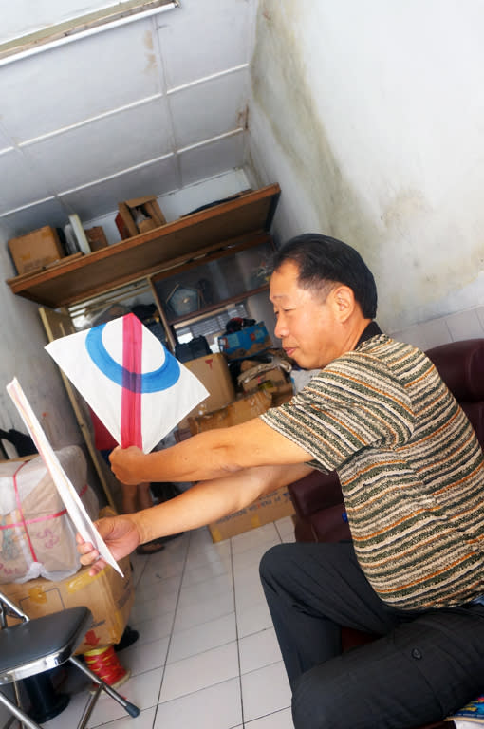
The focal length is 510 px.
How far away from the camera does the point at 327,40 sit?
2.22m

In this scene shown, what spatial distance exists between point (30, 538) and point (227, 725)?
100 centimetres

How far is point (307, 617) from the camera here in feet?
3.59

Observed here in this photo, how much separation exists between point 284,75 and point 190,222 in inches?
55.5

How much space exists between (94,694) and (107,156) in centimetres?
335

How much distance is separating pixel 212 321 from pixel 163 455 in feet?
13.3

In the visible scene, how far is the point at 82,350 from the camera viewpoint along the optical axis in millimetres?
1092

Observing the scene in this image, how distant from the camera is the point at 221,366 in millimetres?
4285

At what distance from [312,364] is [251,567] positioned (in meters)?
2.28

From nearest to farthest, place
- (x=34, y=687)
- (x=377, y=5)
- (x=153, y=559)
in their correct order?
(x=377, y=5), (x=34, y=687), (x=153, y=559)

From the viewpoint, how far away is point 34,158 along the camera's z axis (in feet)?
11.0

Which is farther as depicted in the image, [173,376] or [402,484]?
[173,376]

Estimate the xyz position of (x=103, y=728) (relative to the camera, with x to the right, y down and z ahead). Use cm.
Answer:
(-54, 142, 198)

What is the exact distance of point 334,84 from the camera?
7.55 ft

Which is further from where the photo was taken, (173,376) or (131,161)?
(131,161)

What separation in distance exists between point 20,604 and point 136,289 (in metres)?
3.82

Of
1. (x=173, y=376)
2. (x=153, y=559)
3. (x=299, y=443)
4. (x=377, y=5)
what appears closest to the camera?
(x=299, y=443)

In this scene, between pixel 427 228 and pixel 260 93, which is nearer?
pixel 427 228

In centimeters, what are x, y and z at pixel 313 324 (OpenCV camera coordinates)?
(15, -8, 104)

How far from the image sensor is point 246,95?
3682 millimetres

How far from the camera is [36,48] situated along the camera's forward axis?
240 cm

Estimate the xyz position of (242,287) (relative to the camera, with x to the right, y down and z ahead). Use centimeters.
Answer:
(0, -74, 486)

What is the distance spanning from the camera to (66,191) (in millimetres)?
4023
